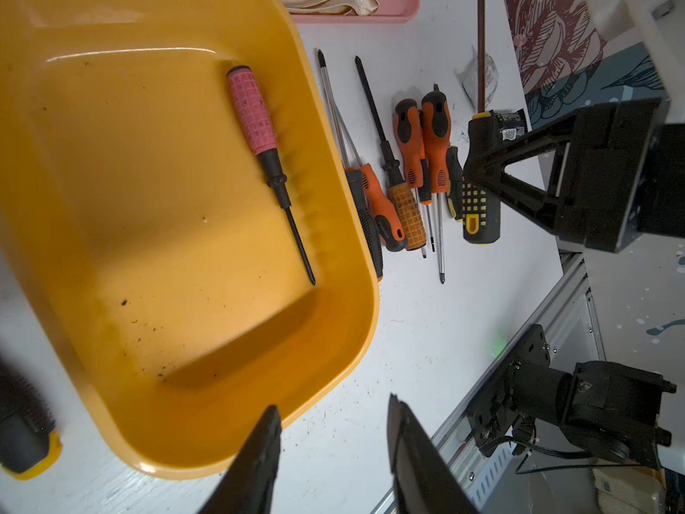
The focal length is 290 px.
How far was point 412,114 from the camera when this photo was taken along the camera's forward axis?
28.8 cm

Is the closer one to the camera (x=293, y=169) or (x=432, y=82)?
(x=293, y=169)

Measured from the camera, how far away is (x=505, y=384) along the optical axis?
39.4cm

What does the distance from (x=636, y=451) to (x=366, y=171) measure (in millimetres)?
356

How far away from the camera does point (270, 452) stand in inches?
3.04

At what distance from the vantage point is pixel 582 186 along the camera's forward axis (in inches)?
5.51

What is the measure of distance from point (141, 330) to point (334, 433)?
0.583ft

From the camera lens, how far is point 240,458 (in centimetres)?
7.0

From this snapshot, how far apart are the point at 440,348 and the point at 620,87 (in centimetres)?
47.5

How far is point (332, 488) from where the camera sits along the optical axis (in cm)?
25.8

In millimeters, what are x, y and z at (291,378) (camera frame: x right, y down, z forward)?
(-35, 77, 195)

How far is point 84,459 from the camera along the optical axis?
0.165 meters

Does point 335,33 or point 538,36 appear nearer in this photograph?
point 335,33

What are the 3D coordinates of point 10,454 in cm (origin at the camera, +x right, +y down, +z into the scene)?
(-15.9, 8.8, 13.4)

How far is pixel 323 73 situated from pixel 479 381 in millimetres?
385

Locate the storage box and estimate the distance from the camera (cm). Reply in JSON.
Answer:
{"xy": [126, 52], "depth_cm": 17.4}

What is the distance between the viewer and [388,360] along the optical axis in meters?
0.296

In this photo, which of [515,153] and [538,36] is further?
[538,36]
